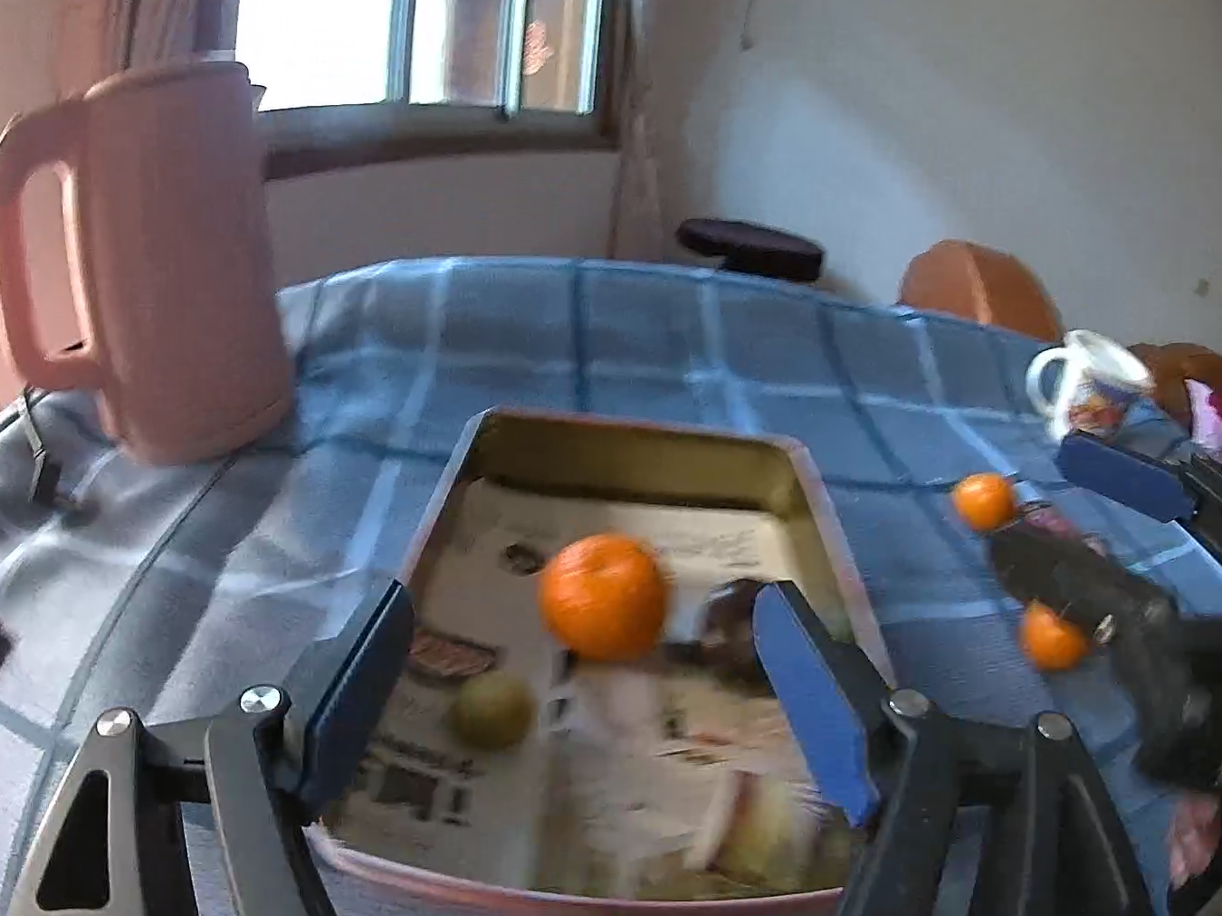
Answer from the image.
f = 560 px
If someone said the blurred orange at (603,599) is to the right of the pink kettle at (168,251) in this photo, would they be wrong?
no
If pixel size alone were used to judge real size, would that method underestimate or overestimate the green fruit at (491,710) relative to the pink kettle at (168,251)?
overestimate
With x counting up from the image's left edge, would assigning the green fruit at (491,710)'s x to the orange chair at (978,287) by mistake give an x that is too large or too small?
too small
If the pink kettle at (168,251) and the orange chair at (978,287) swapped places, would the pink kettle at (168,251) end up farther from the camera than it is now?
yes
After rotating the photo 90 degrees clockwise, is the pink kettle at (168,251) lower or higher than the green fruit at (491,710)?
higher
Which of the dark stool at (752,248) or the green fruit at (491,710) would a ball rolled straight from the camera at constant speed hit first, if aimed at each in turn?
the green fruit
